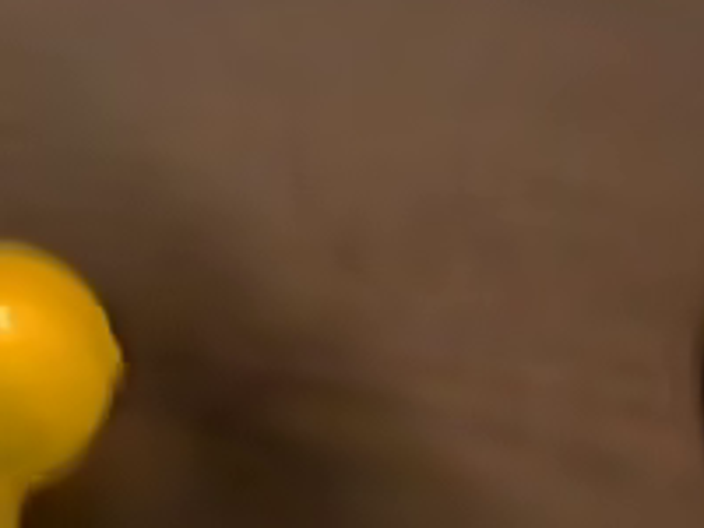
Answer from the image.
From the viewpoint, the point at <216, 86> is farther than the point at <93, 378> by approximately 91 millimeters.
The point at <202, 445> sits 321 millimeters from the camera.
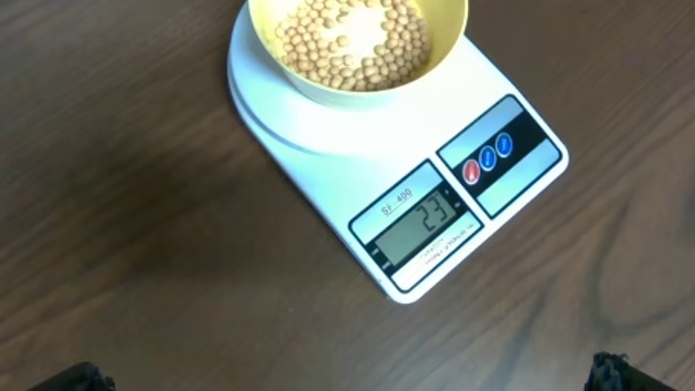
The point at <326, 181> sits 306 millimeters from the camera.
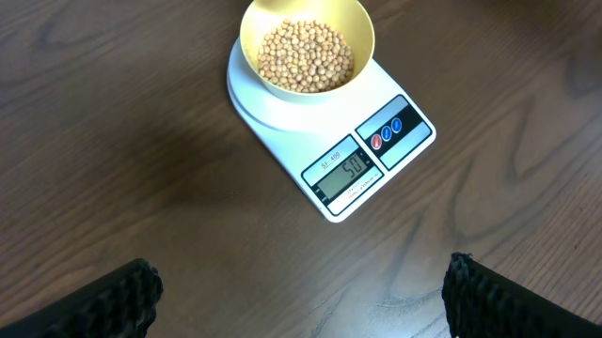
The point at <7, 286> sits 283 millimeters from the camera.
